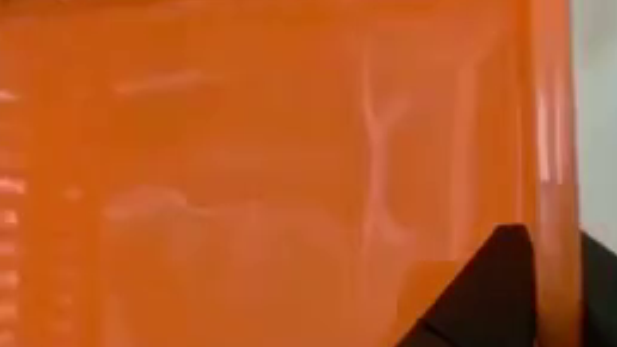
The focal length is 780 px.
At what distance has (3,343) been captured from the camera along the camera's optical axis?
0.196 metres

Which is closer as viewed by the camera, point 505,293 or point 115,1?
point 505,293

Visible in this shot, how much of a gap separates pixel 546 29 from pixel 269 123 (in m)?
0.094

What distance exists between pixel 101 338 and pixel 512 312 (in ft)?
0.420

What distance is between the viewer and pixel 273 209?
170 mm

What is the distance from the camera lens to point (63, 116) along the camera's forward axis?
19.4 cm

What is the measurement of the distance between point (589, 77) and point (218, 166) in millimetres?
152

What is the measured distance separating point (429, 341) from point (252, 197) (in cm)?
10.4

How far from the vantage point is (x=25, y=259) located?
0.195m

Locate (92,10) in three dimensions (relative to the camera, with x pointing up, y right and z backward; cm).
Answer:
(3.8, -4.9, -19.2)

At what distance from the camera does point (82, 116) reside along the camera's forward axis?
0.629ft

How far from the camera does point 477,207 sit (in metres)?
0.151

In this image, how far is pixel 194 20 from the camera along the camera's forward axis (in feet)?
0.595

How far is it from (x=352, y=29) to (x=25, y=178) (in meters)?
0.087

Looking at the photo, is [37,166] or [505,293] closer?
[505,293]

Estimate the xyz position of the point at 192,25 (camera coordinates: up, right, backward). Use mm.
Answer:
(34, -25, -181)

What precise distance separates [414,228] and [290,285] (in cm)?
2.9

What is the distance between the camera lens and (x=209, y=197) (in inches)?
6.95

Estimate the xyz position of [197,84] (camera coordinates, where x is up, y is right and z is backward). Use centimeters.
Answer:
(2.0, -2.4, -18.0)

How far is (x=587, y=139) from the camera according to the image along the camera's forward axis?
0.858 feet
